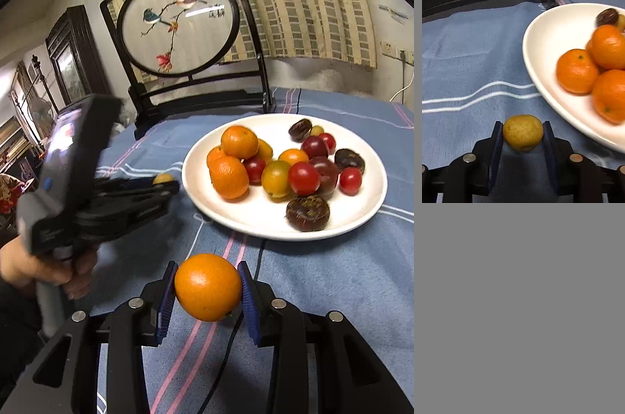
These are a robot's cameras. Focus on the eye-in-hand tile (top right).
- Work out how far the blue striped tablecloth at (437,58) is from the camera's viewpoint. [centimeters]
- 22 cm
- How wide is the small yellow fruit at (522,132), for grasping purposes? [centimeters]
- 3 cm
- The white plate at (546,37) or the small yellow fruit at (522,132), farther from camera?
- the white plate
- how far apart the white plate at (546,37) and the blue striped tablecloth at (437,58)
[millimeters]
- 160 mm
